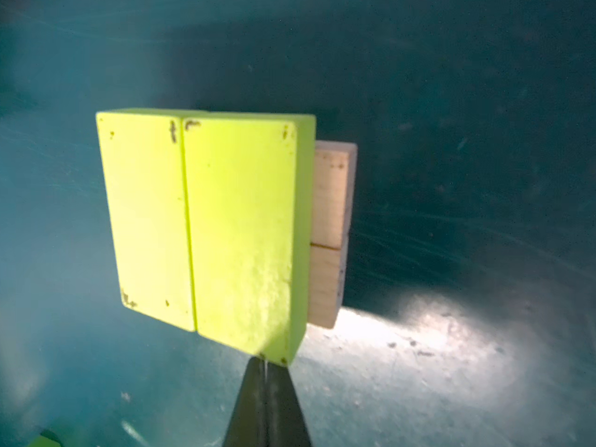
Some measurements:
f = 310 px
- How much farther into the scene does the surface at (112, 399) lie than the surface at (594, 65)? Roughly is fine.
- 111mm
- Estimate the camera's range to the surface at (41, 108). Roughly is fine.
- 125mm
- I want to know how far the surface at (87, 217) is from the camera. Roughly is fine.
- 139mm
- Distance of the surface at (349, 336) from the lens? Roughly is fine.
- 113mm
